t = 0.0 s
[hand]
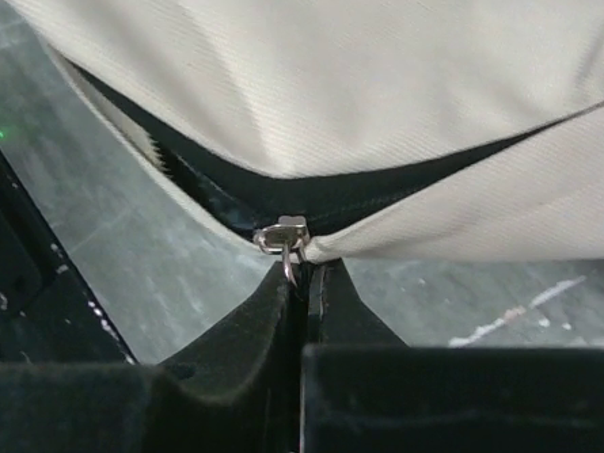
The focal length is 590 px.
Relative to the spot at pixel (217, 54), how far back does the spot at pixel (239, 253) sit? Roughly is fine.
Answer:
Roughly 15 centimetres.
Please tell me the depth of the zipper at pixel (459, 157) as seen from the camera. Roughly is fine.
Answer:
About 13 centimetres.
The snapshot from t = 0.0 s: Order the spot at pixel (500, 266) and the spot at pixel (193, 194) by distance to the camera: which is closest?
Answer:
The spot at pixel (193, 194) is closer to the camera.
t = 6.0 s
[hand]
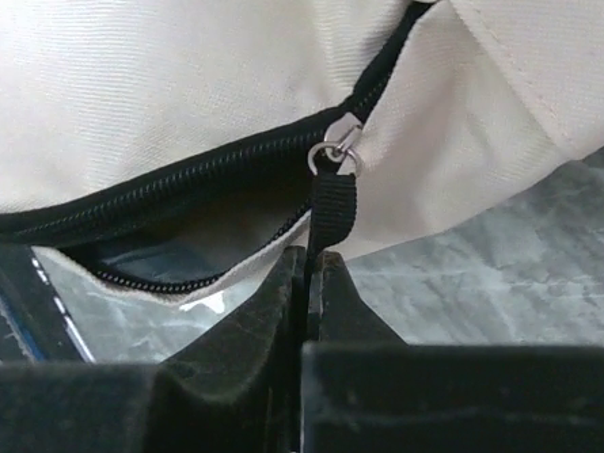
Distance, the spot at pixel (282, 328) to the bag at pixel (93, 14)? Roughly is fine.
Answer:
The distance is about 11 centimetres.
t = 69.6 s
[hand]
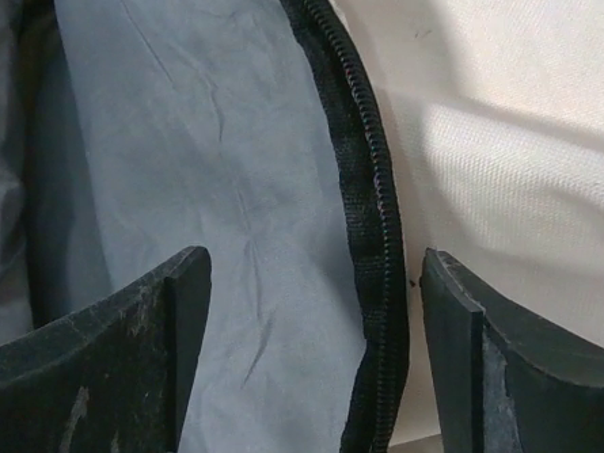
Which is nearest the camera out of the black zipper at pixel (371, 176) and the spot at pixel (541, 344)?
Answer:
Should be the spot at pixel (541, 344).
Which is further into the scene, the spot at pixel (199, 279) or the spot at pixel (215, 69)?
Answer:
The spot at pixel (215, 69) is deeper.
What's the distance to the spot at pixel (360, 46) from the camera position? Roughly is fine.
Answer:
Maybe 17 centimetres.
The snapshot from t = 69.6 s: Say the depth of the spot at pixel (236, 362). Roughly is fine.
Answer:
The spot at pixel (236, 362) sits about 19 centimetres away.
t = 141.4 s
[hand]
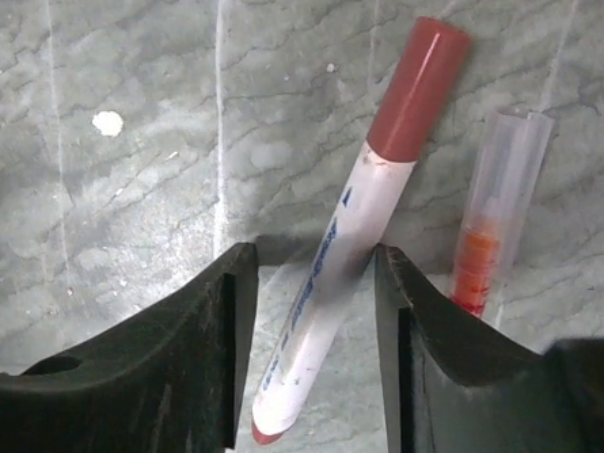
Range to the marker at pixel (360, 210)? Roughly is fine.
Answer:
Looks like 14 centimetres.
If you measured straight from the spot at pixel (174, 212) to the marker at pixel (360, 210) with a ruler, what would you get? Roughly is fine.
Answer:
I'd say 5 centimetres.
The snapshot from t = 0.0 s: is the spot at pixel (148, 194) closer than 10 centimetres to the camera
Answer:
no
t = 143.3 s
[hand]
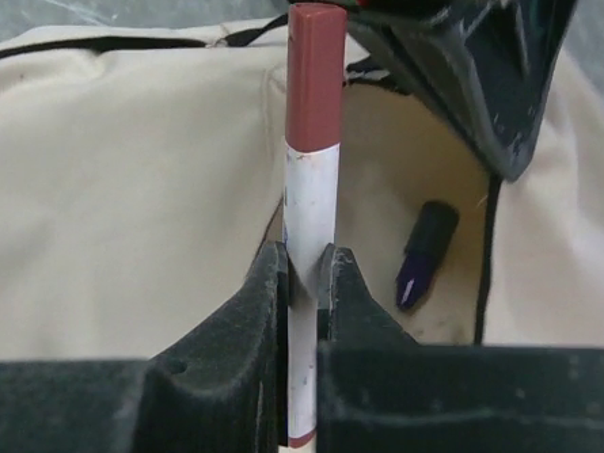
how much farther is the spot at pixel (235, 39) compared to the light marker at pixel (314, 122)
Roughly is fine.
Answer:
Something like 18 centimetres.
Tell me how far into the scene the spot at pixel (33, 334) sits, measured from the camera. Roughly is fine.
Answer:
It's 24 centimetres away.
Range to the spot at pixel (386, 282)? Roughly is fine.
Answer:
Close to 29 centimetres.
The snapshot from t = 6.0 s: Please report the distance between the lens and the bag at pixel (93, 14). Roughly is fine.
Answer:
That's 15 centimetres.
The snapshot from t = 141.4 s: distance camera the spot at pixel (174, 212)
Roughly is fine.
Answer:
Its depth is about 15 centimetres.
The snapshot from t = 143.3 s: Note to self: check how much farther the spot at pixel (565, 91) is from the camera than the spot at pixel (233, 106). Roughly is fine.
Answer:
Around 6 centimetres deeper.
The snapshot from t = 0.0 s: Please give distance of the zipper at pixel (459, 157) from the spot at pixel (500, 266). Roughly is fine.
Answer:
They're about 12 centimetres apart.
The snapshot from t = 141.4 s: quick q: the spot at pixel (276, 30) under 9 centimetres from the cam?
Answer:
no
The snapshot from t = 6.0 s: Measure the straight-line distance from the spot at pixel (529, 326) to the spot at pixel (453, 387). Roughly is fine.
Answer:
I get 17 centimetres.
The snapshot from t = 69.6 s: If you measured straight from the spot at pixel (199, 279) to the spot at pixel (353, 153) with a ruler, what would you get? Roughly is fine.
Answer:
That's roughly 5 centimetres.
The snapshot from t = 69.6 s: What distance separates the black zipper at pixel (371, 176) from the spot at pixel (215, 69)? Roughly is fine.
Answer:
Best guess: 7 centimetres.
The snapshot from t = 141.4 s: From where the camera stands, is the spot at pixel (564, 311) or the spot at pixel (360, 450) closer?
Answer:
The nearer one is the spot at pixel (564, 311).
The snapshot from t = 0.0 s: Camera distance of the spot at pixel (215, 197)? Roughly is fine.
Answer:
It's about 14 centimetres away.
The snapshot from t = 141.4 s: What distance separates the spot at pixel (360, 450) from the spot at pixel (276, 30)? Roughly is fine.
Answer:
13 centimetres
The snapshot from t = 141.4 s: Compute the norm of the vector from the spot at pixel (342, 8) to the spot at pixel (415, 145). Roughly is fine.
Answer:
Around 3 centimetres, point to point.
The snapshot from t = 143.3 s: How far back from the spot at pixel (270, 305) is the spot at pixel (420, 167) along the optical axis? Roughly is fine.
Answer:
That's about 21 centimetres.
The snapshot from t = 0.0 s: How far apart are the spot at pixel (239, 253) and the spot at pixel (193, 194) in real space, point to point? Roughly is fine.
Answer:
Looks like 15 centimetres.
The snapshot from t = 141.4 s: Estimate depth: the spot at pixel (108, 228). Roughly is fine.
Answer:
The depth is 16 centimetres.
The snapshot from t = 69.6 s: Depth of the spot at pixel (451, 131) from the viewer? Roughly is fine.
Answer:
14 centimetres.
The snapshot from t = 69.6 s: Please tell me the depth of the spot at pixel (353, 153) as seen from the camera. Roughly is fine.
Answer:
Roughly 14 centimetres from the viewpoint.
